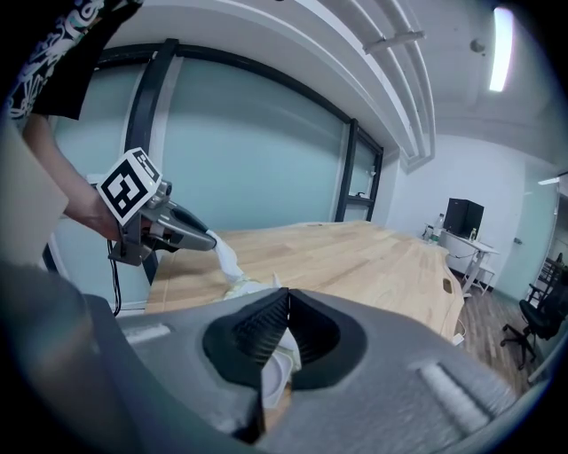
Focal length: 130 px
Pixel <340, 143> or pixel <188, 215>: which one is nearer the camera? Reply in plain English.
In the comparison between pixel <340, 143> and pixel <188, 215>, the closer to the camera is pixel <188, 215>.

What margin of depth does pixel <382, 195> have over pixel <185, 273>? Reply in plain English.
The distance from the camera to pixel <382, 195> minus the distance to pixel <185, 273> comes out to 1.584 meters.

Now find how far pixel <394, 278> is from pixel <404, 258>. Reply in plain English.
The 3D distance between pixel <404, 258> and pixel <394, 278> comes to 0.223 meters.

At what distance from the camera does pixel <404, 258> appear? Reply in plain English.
From where the picture was taken, pixel <404, 258> is about 0.449 meters away.

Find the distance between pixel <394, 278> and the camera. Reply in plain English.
Looking through the camera, pixel <394, 278> is about 0.315 meters away.

